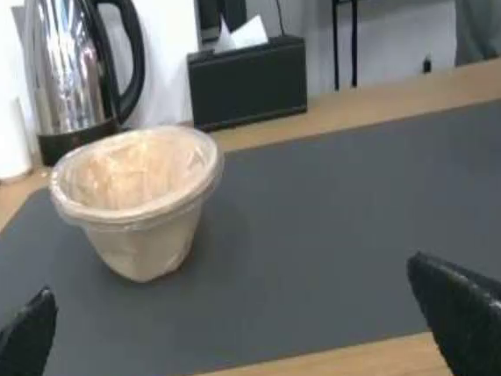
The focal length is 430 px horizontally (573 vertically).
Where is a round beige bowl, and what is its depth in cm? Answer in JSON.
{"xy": [137, 186], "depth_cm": 45.1}
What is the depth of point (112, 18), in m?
0.78
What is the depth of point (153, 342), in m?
0.29
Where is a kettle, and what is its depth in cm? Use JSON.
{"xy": [81, 107], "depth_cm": 70.1}
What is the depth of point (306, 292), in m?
0.30
